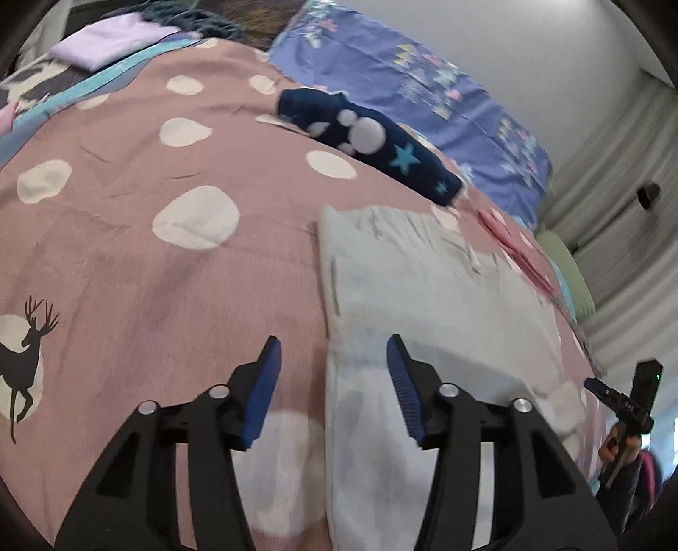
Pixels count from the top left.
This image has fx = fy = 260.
Guess how far the pale garment located at (x=432, y=304) is from the lens.
0.24 m
Range to the pink bedspread located at (x=127, y=262)?
0.13 m
I'd like the distance from the camera to the navy sock located at (x=373, y=139).
0.39 m
Report the depth value at the surface at (x=494, y=113).
0.87 m
The surface at (x=229, y=263): less than 0.1 m from camera? Answer yes or no.
no
How far away from the viewer does the surface at (x=165, y=90) sit?
0.28 m
